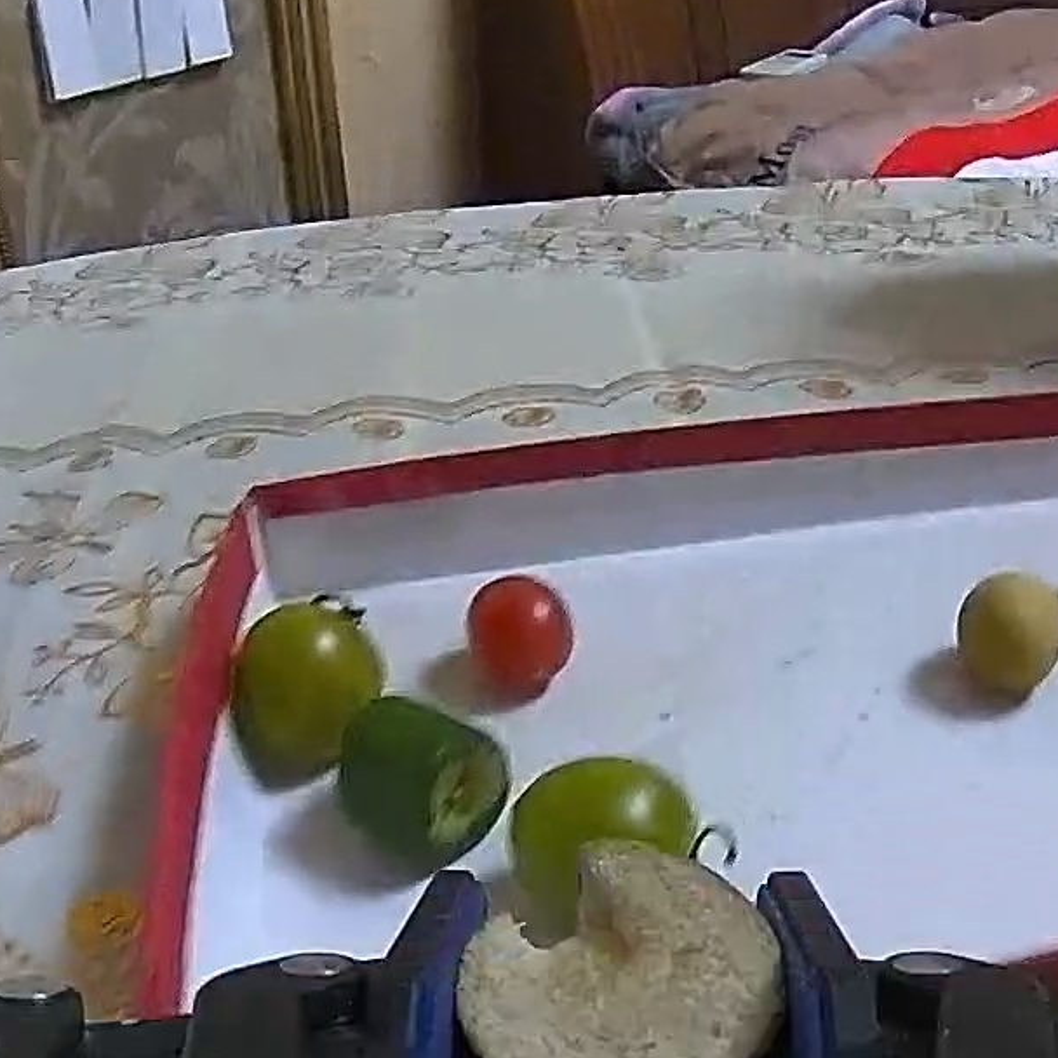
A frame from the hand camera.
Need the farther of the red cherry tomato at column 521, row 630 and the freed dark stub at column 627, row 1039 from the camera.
The red cherry tomato lies farther out.
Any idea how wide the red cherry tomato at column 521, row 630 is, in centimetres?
About 2.7 cm, judging by the image.
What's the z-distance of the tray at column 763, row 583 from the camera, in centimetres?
Roughly 34.9 cm from the viewpoint.
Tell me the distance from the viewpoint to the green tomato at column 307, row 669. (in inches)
It's about 10.9 in away.
